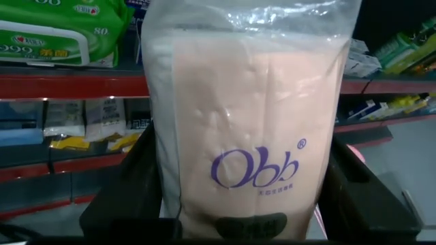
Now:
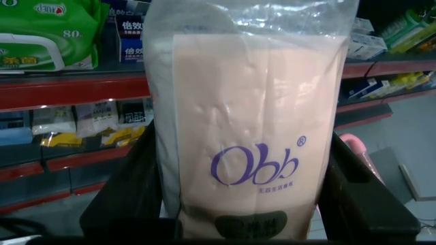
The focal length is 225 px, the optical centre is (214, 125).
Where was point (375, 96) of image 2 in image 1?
[374, 118]
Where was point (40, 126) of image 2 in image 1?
[51, 128]
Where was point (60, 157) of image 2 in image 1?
[67, 159]
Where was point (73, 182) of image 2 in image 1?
[74, 189]
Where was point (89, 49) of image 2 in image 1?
[113, 47]
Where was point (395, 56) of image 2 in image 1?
[390, 76]
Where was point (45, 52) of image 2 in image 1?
[76, 46]
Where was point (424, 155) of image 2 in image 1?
[427, 181]
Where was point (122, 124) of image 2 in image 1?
[129, 130]
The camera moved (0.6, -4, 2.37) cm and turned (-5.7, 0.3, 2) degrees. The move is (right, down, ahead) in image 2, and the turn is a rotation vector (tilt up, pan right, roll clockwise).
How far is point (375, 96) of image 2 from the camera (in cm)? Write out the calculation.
In image 1: (374, 118)
Lens distortion: small
Corrected for the turn = (374, 118) rotated by (5.7, -0.3, -2) degrees = (373, 90)
Disparity in y = 90 - 96 = -6 px, too small to triangulate
Estimated depth ≈ 119.9 cm
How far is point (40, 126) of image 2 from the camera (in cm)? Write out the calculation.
In image 1: (51, 128)
Lens distortion: small
Corrected for the turn = (51, 128) rotated by (5.7, -0.3, -2) degrees = (49, 111)
Disparity in y = 111 - 126 = -15 px
Pixels from centre = 111 - 125 = -14 px
Depth = (focal length * move down - pixels from centre * move ahead) / disparity = (225 * (-4) - (-14) * 2.37) / (-15) = (-900 - (-33.18)) / (-15) = -866.82 / (-15) = 57.8 cm
